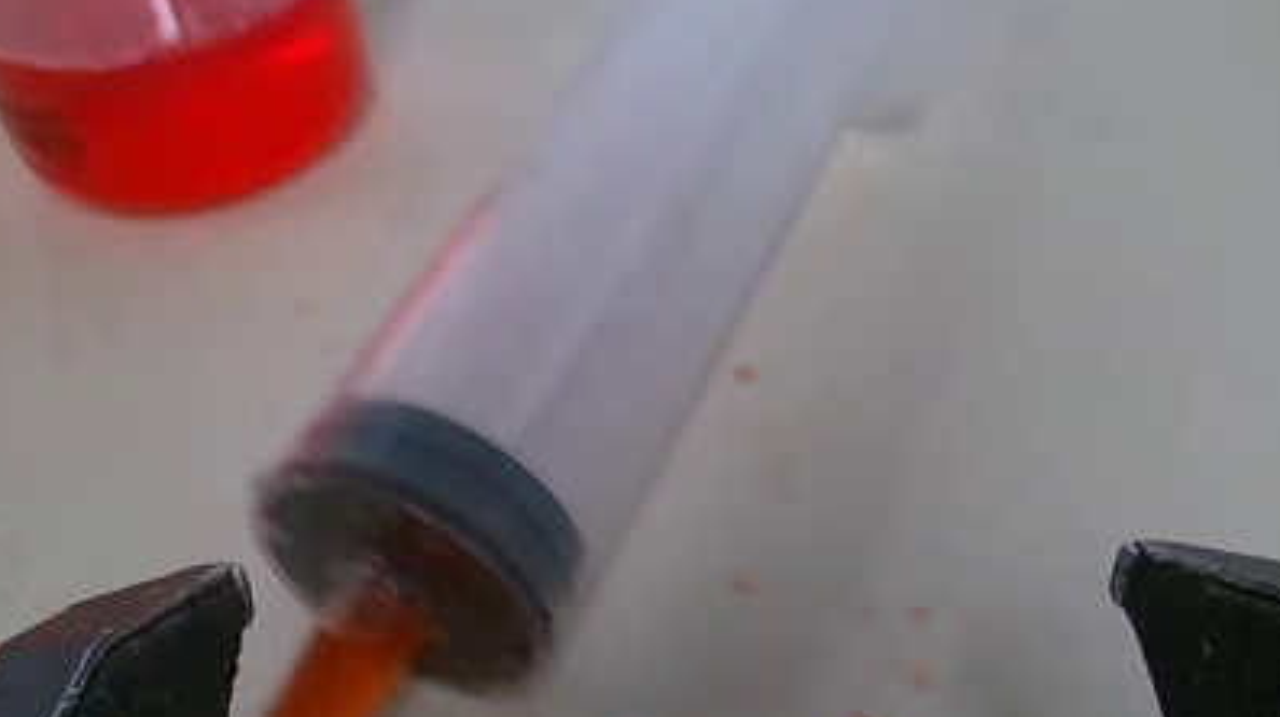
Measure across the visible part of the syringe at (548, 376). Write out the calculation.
Physical size: about 3.9 cm
Edges: (422, 279), (660, 462)
Size in the image = sqrt((660 - 422)^2 + (462 - 279)^2) = 300 px
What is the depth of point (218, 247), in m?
0.200
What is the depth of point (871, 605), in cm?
14.5
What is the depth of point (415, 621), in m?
0.146
